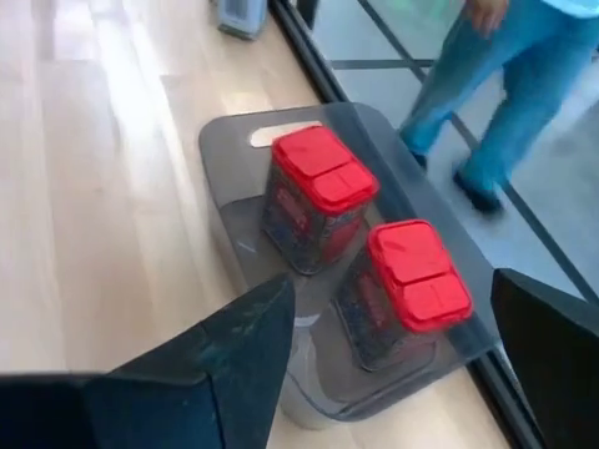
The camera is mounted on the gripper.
Query: After turning the image 90 degrees counterclockwise, is the red blocky spice jar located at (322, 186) below or above the lid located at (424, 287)?
Result: below
Query: Which direction, as seen by the camera, would carry the red blocky spice jar away from the lid rather than toward it: left or right?
Result: left
